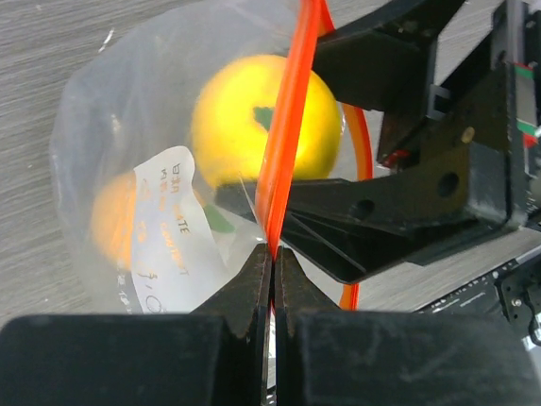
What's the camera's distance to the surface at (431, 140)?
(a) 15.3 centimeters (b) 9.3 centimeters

(a)

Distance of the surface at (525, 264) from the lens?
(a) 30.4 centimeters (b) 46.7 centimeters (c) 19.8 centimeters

(b)

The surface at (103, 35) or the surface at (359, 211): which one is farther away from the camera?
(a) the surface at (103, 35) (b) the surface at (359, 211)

(a)

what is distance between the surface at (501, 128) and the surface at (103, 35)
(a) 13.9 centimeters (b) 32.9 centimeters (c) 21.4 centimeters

(b)

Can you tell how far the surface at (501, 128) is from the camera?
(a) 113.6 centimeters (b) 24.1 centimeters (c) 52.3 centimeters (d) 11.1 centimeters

(d)

